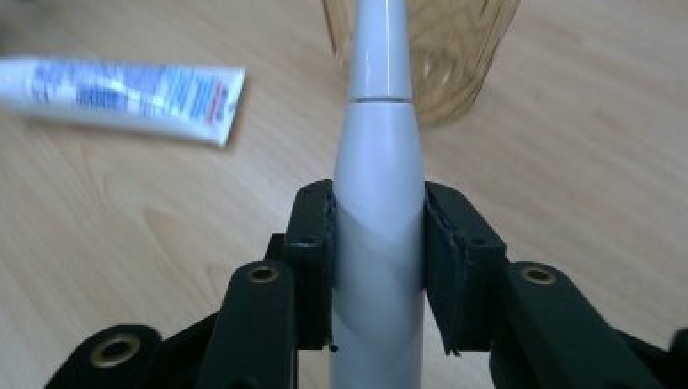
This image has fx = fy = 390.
Query: So how far away from us is point (x=365, y=2) in this picture in inches? Answer in JSON.
Result: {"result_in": 3.8}
Query: So how far away from us is point (x=454, y=86) in this picture in inches? Answer in JSON.
Result: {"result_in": 8.3}
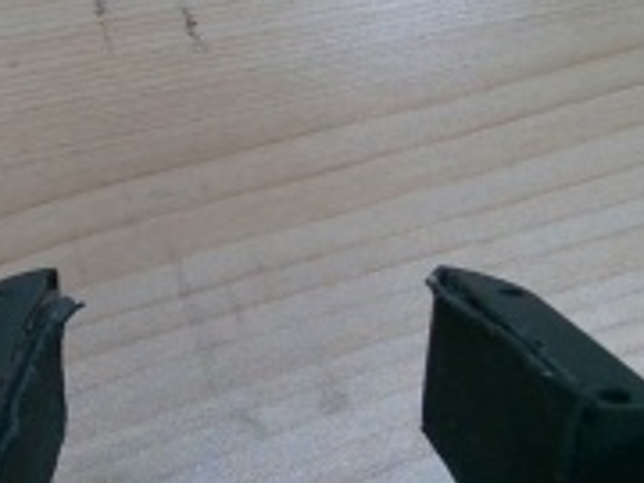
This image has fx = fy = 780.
Query: So how far away from us is point (x=241, y=381) in this picture in inches? Answer in JSON.
Result: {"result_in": 5.7}
Query: So how far away from us is point (x=456, y=273) in this picture in inches? Answer in JSON.
Result: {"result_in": 4.1}
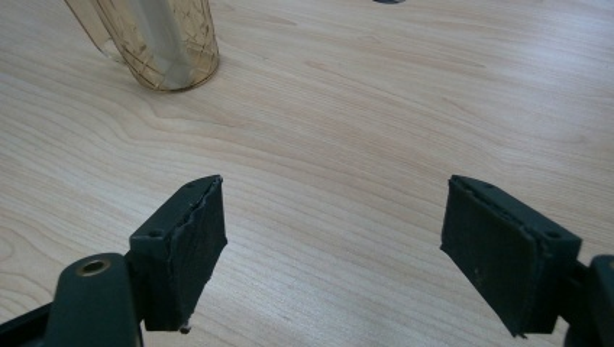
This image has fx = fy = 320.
Query: So how far away from us is point (x=593, y=138) in this picture in inches? Answer in JSON.
Result: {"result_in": 8.5}
Query: So how far away from us is point (x=338, y=245) in this picture in inches? Answer in JSON.
Result: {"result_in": 6.8}
